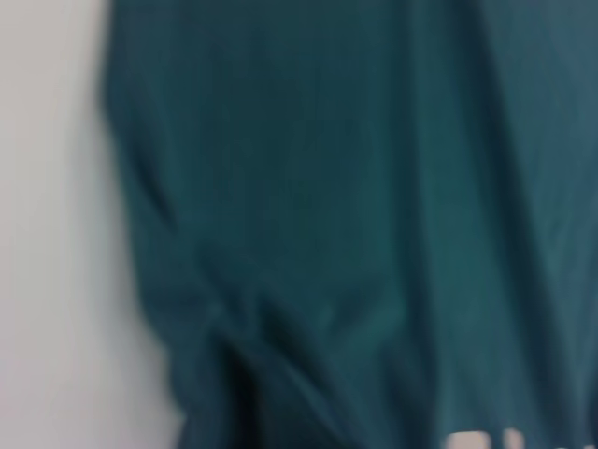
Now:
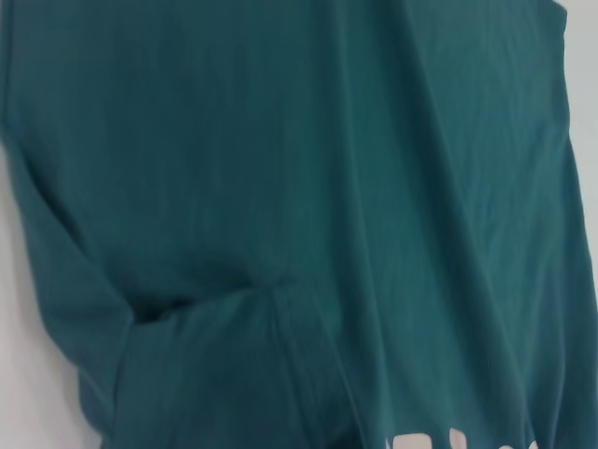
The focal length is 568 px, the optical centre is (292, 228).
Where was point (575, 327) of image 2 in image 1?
out of view
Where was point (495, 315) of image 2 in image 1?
[558, 316]
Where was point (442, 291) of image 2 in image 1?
[503, 290]
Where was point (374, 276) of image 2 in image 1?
[436, 272]
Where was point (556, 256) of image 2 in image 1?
out of view
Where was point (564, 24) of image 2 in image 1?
out of view
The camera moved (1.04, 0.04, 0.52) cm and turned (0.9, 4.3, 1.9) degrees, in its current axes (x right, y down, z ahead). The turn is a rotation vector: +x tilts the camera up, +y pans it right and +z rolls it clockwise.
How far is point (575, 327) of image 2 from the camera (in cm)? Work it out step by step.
In image 1: out of view, so can't triangulate
Estimated depth: about 44.6 cm
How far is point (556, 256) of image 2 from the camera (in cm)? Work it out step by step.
In image 1: out of view, so can't triangulate
Estimated depth: about 46.6 cm
